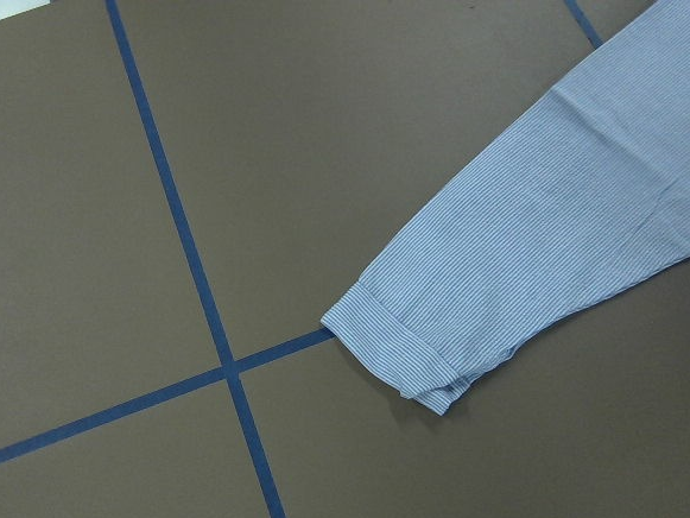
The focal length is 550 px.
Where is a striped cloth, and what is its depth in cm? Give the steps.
Pixel: (570, 210)
Opposite edges: (491, 145), (622, 289)
Apparent size = √((622 − 491)² + (289 − 145)²) = 195 px
True size ≈ 15.6 cm
Depth = focal length × true size ÷ apparent size = 550 × 15.6 ÷ 195 = 44.0 cm
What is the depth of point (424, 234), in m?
0.445
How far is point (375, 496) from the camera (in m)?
0.392
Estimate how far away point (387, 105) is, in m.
0.483
